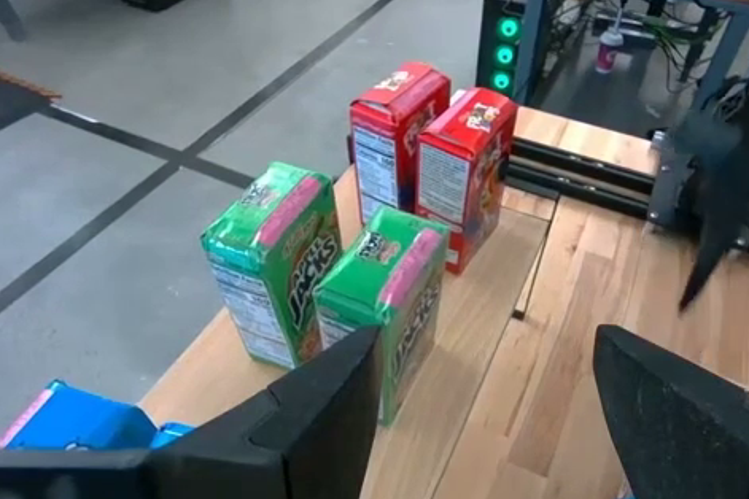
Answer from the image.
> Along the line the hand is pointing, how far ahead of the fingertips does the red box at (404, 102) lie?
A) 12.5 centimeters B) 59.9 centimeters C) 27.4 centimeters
C) 27.4 centimeters
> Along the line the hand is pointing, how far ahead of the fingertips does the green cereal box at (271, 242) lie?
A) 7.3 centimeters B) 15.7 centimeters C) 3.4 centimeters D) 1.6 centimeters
B) 15.7 centimeters
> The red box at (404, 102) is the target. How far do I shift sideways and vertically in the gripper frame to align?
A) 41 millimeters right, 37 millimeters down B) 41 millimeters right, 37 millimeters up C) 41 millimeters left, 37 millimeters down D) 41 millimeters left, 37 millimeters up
D) 41 millimeters left, 37 millimeters up
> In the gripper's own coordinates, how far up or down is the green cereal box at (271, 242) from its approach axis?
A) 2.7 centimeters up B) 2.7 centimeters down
B) 2.7 centimeters down
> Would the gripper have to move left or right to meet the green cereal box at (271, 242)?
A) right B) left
B) left
